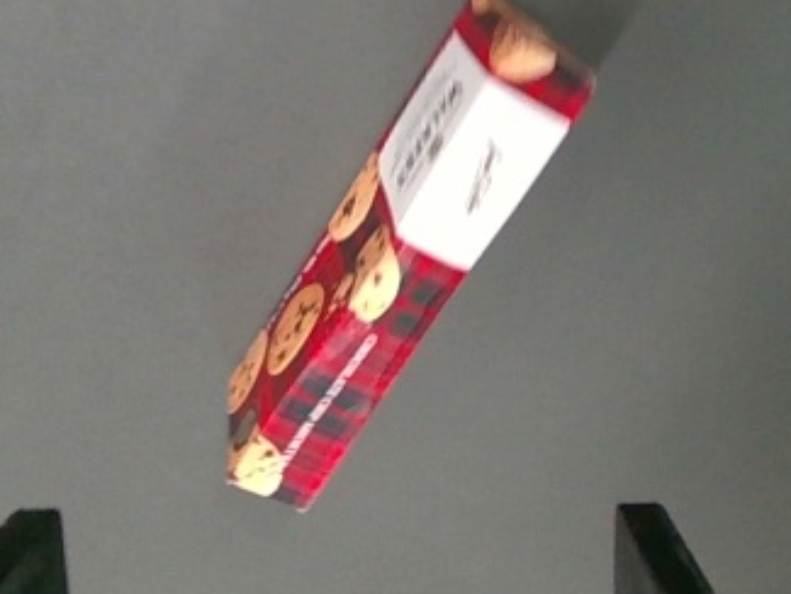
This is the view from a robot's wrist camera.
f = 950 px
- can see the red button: No.
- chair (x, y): Not in frame.
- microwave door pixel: Not in this picture.
